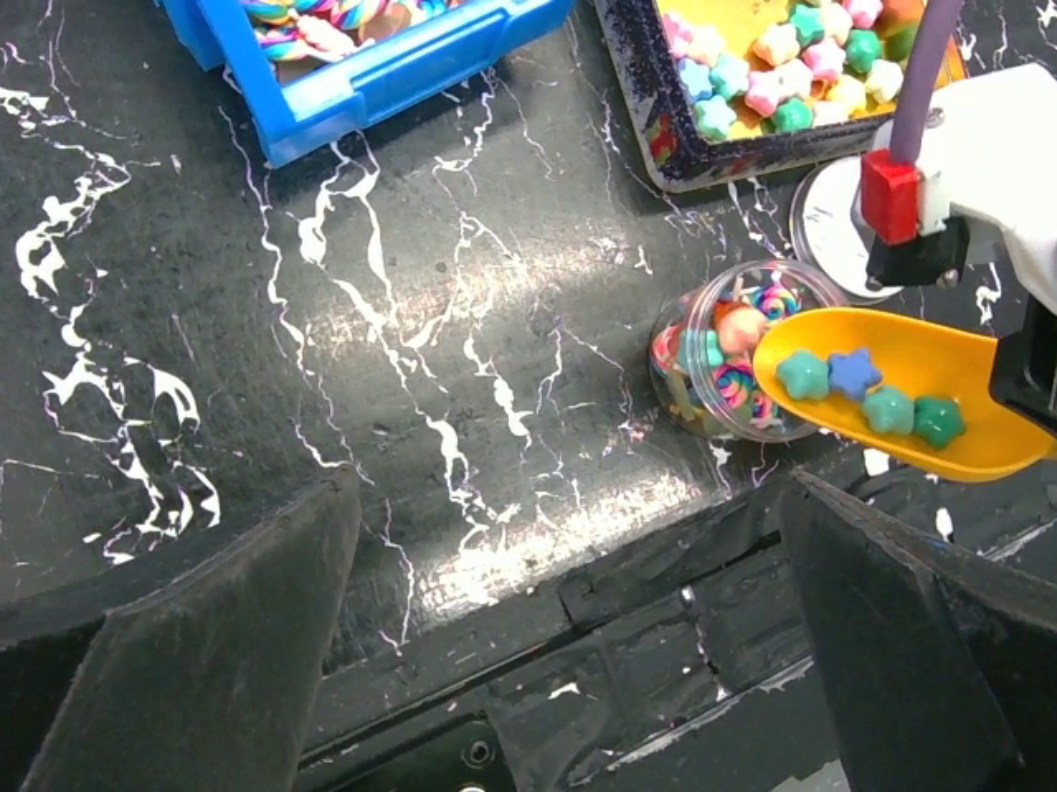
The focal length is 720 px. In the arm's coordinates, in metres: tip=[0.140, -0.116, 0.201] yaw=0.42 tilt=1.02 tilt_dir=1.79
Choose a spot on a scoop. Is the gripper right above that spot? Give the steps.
Scoop: pixel (905, 414)
Going straight down, the gripper lands at: (447, 483)
Error right in the image ≈ 0.175 m
Error up in the image ≈ 0.028 m
Image right, in the arm's axes = (cos(yaw), sin(yaw)) = (cos(0.42), sin(0.42)) = (0.913, 0.408)
Image up, in the arm's axes = (-sin(yaw), cos(yaw)) = (-0.408, 0.913)
Move = error right * image right + error up * image up = 0.175 * (0.913, 0.408) + 0.028 * (-0.408, 0.913) = (0.148, 0.097) m
Goal = tip + move = (0.140, -0.116) + (0.148, 0.097) = (0.288, -0.019) m
Length of the move = sqrt(0.148^2 + 0.097^2) = 0.177 m
Lined up (within 0.02 m)? 0.177 >= 0.02, so no
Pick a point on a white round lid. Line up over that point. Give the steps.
White round lid: pixel (821, 216)
Going straight down, the gripper lands at: (447, 483)
Error right in the image ≈ 0.198 m
Error up in the image ≈ 0.146 m
Image right, in the arm's axes = (cos(yaw), sin(yaw)) = (cos(0.42), sin(0.42)) = (0.913, 0.408)
Image up, in the arm's axes = (-sin(yaw), cos(yaw)) = (-0.408, 0.913)
Move = error right * image right + error up * image up = 0.198 * (0.913, 0.408) + 0.146 * (-0.408, 0.913) = (0.121, 0.214) m
Goal = tip + move = (0.140, -0.116) + (0.121, 0.214) = (0.261, 0.098) m
Length of the move = sqrt(0.121^2 + 0.214^2) = 0.246 m
Lined up before the move (within 0.02 m)? 0.246 >= 0.02, so no
